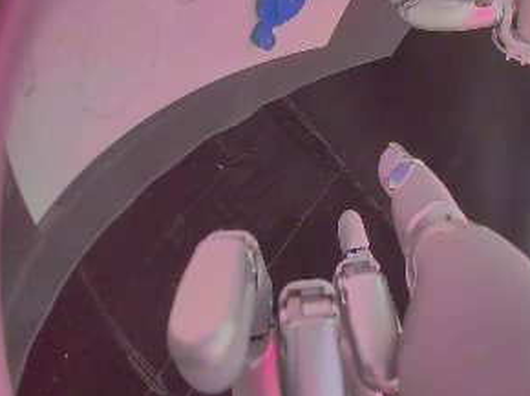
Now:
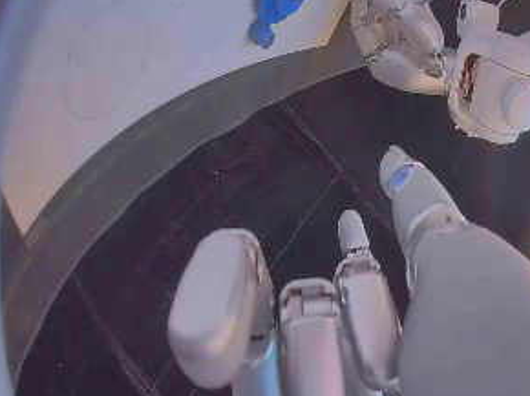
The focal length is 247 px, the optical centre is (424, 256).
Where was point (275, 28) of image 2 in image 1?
[276, 31]
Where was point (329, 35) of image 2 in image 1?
[330, 35]
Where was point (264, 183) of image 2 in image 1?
[267, 178]
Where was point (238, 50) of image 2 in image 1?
[241, 52]
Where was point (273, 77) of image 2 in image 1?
[275, 76]
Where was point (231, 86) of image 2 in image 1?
[236, 85]
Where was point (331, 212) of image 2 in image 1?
[332, 209]
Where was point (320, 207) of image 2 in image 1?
[322, 202]
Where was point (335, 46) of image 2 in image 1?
[335, 45]
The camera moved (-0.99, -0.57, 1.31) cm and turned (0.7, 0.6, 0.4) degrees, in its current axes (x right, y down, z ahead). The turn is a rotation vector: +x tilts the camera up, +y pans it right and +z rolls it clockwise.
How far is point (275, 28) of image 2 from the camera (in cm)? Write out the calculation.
Same point in image 1: (276, 31)
Lens distortion: too large to triangulate
Depth by eye ~ 19.1 cm
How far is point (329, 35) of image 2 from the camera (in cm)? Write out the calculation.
Same point in image 1: (330, 35)
Lens distortion: too large to triangulate
Depth by eye ~ 30.2 cm
